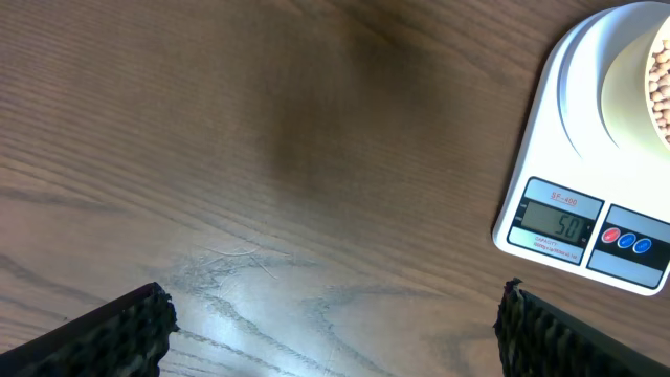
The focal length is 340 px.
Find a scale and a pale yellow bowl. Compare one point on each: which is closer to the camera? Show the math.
Scale: pixel (582, 221), depth ≈ 26.6 cm
Pale yellow bowl: pixel (631, 126), depth ≈ 23.0 cm
Comparison: 23.0 < 26.6
Closer: pale yellow bowl
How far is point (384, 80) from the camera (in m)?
0.269
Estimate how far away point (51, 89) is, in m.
0.242
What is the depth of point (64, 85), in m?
0.243
